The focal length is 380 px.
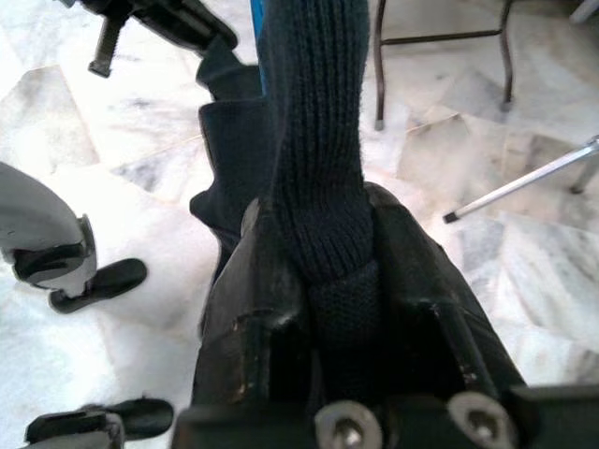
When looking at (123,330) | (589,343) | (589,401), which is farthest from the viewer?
(589,343)

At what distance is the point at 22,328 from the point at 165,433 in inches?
14.39

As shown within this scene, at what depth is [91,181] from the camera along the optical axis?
91.9 cm

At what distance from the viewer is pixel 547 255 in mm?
1028

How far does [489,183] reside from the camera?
1.083 m

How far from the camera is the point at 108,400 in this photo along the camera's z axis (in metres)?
0.745

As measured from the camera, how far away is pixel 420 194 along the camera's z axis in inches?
40.78

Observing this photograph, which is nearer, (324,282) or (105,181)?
(324,282)

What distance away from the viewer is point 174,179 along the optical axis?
95.3 centimetres

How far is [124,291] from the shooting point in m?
0.820

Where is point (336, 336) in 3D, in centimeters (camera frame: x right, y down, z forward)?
(0.6, 2.0, 6.3)

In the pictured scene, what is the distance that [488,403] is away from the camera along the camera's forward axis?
2.40 inches

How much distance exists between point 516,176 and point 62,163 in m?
1.236

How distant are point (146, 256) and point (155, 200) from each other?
14.4cm

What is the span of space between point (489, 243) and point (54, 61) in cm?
128.0

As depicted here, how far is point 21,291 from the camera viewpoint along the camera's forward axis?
804mm

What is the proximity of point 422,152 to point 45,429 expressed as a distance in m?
1.020

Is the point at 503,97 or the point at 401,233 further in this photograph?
the point at 503,97

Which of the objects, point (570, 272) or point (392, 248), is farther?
point (570, 272)

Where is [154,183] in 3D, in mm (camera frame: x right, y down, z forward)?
(-358, -87, 941)

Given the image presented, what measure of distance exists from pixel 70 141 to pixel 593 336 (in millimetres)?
1422

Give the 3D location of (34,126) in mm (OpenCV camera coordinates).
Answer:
(-667, -231, 951)

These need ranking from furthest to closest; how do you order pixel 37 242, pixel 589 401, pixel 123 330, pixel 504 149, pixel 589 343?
pixel 504 149 → pixel 589 343 → pixel 123 330 → pixel 37 242 → pixel 589 401
